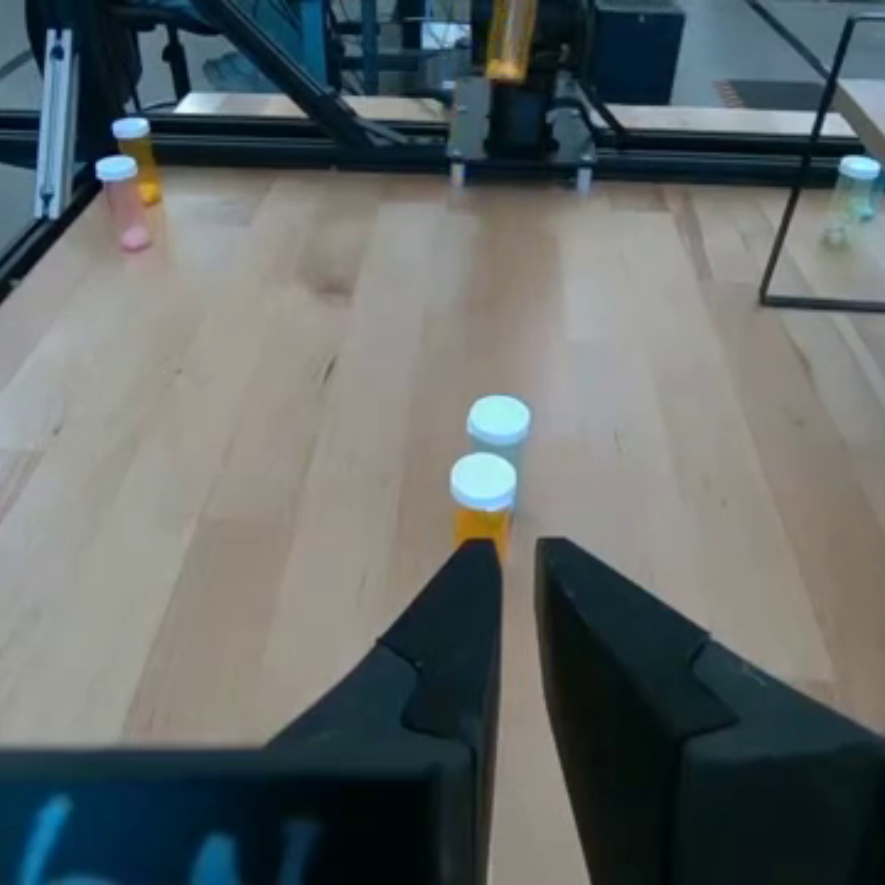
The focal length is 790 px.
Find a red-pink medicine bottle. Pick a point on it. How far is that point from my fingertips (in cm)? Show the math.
Where the fingertips would meet: pixel (532, 571), depth: about 10.9 cm
Red-pink medicine bottle: pixel (116, 168), depth: about 55.0 cm
Ahead = object depth - fingertip depth = 55.0 - 10.9 = 44.1 cm
Right of the fingertips: about -24.8 cm
Down from the fingertips: about -20.7 cm
Total distance = sqrt(ahead^2 + right^2 + down^2) = sqrt(44.1^2 + (-24.8)^2 + (-20.7)^2) = 54.7 cm
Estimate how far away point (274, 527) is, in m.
0.379
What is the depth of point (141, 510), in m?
0.385
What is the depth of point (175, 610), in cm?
33.9
